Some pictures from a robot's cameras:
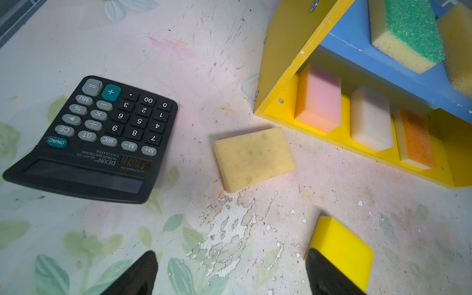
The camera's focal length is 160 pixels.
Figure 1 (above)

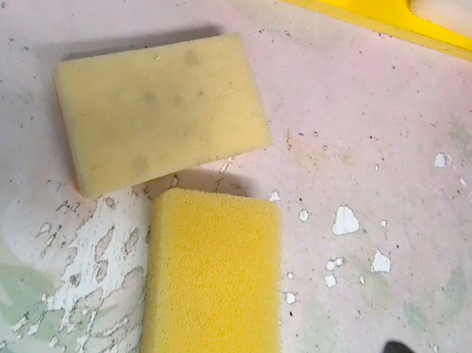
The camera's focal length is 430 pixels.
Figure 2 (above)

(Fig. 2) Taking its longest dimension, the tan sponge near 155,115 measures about 5 inches.
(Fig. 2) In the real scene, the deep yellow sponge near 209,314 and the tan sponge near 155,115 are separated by 4 inches, point to point.
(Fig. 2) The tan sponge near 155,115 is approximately 3 inches in width.
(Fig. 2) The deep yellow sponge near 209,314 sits 9 inches from the camera.
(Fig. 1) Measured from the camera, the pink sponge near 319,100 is 11 inches away.
